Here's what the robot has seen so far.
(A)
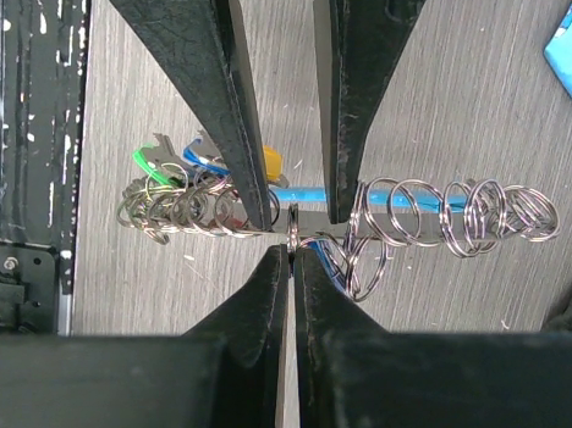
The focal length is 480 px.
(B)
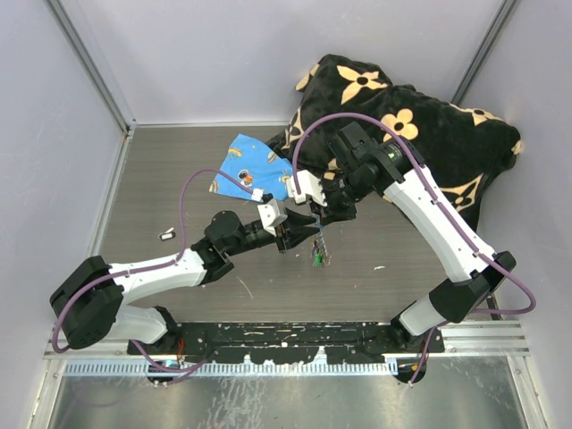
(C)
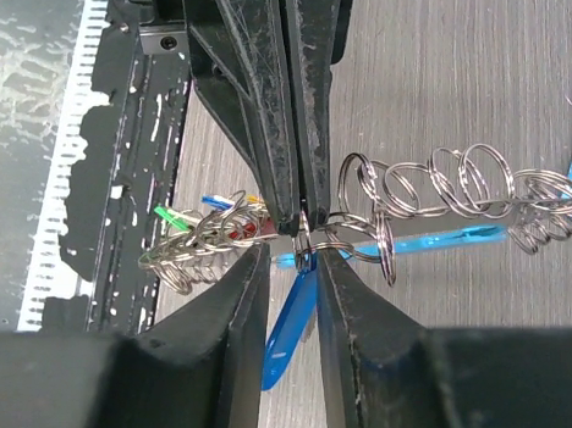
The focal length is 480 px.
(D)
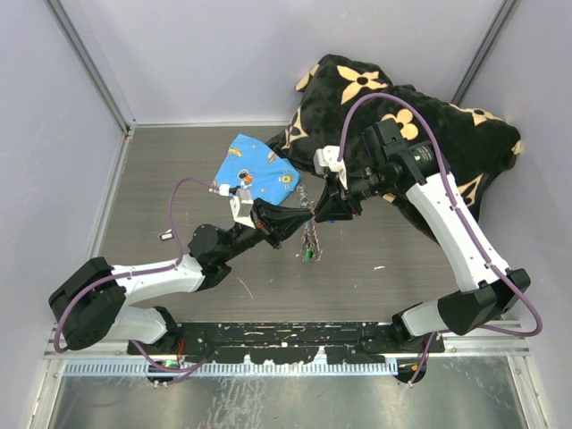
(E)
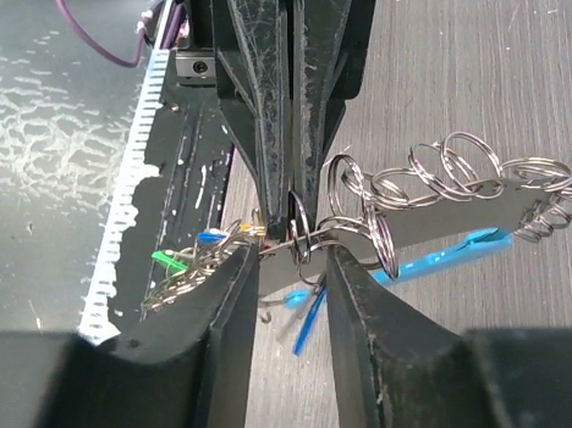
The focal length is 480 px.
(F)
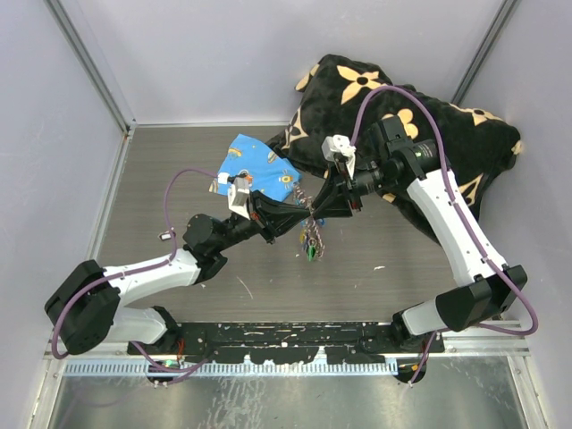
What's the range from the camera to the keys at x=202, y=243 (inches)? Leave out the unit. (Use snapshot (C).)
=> 6.9
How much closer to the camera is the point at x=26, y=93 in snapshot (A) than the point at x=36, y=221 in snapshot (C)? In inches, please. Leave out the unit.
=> 3.9
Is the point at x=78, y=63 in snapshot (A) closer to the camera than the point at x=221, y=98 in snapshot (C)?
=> nope
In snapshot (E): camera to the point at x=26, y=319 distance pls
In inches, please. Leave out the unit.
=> 20.2
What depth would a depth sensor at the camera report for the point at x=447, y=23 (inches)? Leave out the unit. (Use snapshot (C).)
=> 18.5
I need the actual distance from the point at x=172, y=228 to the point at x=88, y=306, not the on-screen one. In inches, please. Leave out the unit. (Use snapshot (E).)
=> 4.6
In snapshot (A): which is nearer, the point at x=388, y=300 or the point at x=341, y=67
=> point at x=341, y=67
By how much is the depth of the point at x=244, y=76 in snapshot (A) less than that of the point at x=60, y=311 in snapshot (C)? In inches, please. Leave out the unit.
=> 13.2
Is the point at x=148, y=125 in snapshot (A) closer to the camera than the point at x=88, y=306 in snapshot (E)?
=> yep
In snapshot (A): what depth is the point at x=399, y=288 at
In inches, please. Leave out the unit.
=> 17.1
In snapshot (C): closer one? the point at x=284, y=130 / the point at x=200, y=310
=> point at x=200, y=310
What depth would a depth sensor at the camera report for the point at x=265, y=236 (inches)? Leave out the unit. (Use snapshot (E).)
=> 6.0
